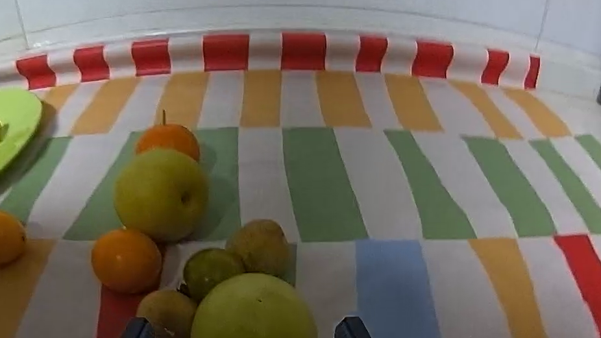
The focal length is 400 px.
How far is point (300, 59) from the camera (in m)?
0.361
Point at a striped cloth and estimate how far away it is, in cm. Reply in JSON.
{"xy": [500, 253], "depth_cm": 19.7}
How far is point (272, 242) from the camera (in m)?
0.184
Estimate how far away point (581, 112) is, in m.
0.329
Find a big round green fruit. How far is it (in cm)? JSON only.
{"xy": [161, 191], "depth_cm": 18.7}
